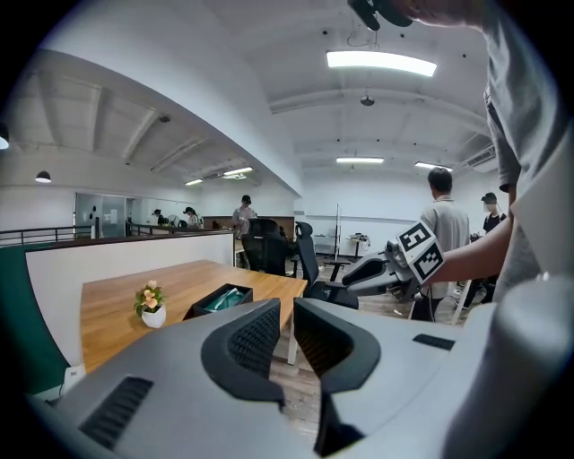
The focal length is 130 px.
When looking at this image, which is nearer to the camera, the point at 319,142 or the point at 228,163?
the point at 319,142

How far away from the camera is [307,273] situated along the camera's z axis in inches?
46.88

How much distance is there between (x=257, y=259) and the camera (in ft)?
4.529

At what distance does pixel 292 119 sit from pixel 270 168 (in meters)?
1.349

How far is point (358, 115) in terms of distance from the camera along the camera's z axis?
2107 millimetres

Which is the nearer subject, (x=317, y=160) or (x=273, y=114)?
(x=273, y=114)

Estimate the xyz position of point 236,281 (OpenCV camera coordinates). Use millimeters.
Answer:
(-317, 326, 780)

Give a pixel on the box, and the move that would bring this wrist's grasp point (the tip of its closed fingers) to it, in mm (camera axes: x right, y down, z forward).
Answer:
(219, 301), offset (-235, 188, 283)

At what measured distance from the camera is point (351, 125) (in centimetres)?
245.2

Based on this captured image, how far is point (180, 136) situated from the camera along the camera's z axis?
2757 mm

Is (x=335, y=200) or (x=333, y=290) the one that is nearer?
(x=333, y=290)

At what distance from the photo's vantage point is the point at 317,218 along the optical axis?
460.1 centimetres

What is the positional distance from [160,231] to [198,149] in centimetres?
282.5

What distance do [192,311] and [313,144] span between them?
4199 mm

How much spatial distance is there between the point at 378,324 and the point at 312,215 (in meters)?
4.701

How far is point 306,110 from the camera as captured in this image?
2225mm

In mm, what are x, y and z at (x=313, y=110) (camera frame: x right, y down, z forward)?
(536, -2441, 2208)

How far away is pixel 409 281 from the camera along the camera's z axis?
0.582 feet
